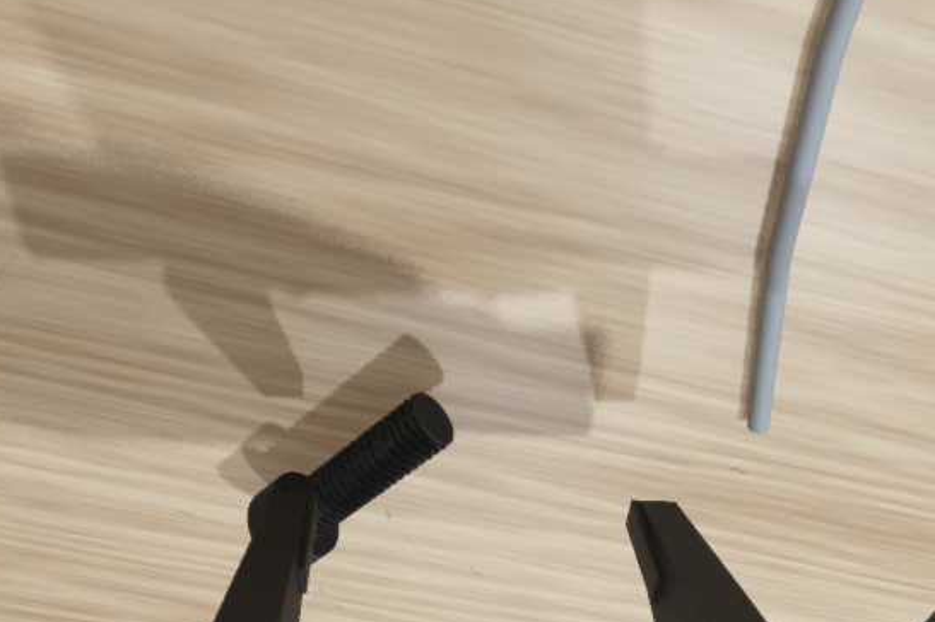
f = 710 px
- Is the bolt at pixel (x=364, y=467) found on the right side of the jaws from the camera's view?
- nope
- Tell me the distance between the camera and the bolt at pixel (x=364, y=467). Measure in centimetres.
- approx. 13.8 centimeters
- What planar nudge makes the fingers point straight at the spot at pixel (x=235, y=81) in centimetres?
- left: 4.1 centimeters, up: 7.6 centimeters
- Before approaching the spot at pixel (x=402, y=393), how far must I move horizontally and vertically to be lined up in centimetres?
- left: 1.3 centimeters, up: 1.2 centimeters
- Approach-axis distance from fingertips to the spot at pixel (x=235, y=81), please. Measure in centimetres.
- approx. 1.9 centimeters
